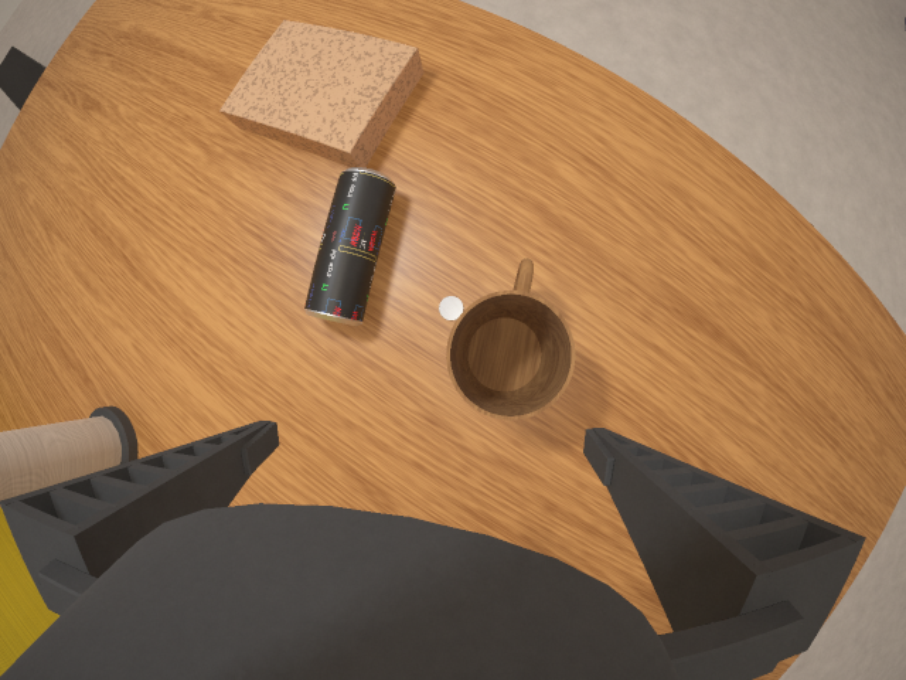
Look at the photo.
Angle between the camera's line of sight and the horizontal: 85°
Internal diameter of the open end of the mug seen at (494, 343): 3 inches
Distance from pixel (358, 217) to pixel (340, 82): 6 inches
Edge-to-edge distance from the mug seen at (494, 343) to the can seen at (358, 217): 3 inches
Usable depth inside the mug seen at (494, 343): 4 inches
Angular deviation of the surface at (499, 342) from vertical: 90°
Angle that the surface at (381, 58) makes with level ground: 0°
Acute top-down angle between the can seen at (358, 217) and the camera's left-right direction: 77°
